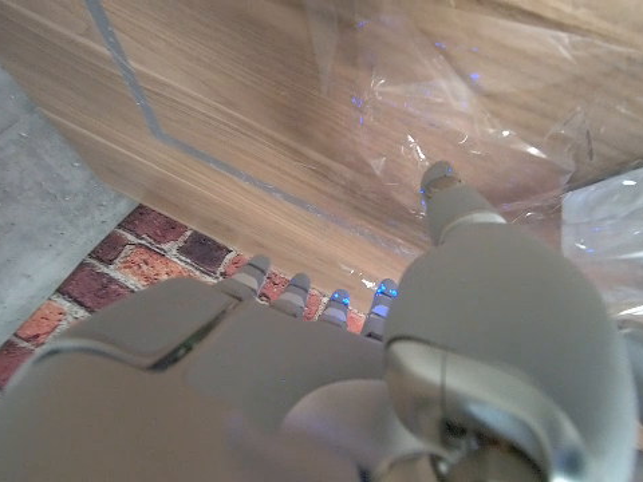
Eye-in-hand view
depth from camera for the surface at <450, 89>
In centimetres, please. Approx. 17.7 centimetres.
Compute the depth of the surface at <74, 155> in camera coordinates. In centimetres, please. Approx. 56.4 centimetres.
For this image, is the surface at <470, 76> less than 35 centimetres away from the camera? Yes.
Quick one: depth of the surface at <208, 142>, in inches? Approx. 13.7 inches.
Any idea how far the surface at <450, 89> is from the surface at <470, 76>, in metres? Approx. 0.013 metres.
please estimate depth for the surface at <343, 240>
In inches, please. Approx. 15.0 inches.
